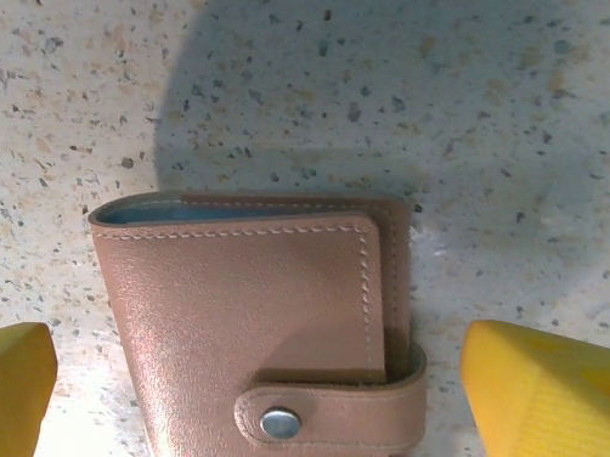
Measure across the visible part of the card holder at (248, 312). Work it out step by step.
True size ≈ 7.4 cm
Edge pixels: (117, 324), (411, 324)
Size in pixels = 411 − 117 = 294 px
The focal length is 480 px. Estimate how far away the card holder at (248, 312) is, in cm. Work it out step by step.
Depth = focal length × true size / size in pixels = 480 × 7.4 / 294 = 12.1 cm
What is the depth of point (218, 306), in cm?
11.3
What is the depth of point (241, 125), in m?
0.12
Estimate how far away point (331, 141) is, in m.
0.11
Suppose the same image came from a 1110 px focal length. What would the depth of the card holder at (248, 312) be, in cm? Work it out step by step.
Depth = focal length × true size / size in pixels = 1110 × 7.4 / 294 = 27.9 cm
